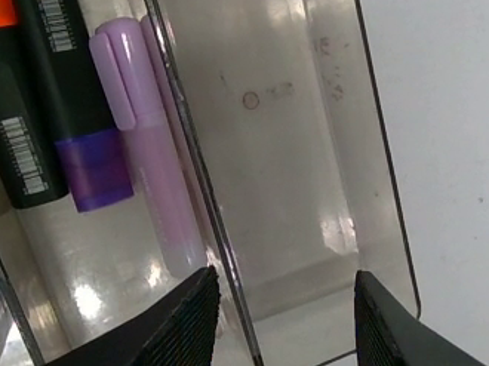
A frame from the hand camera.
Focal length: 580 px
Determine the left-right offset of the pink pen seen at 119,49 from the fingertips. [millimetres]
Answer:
I'd say 72 millimetres to the left.
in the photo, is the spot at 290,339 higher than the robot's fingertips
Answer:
No.
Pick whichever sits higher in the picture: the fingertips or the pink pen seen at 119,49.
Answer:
In the picture, the pink pen seen at 119,49 appears higher than the fingertips.
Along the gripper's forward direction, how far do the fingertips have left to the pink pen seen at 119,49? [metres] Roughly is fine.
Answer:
Roughly 0.12 metres.
